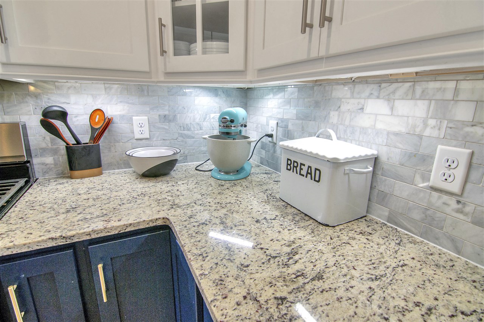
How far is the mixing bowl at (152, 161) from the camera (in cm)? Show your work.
Edge pixels: (125, 152), (180, 152)
True size: about 29.3 cm
Size in the image = 180 - 125 = 55 px
Focal length: about 210 px
Distance from the camera = focal length * true size / size in the image = 210 * 29.3 / 55 = 111.9 cm
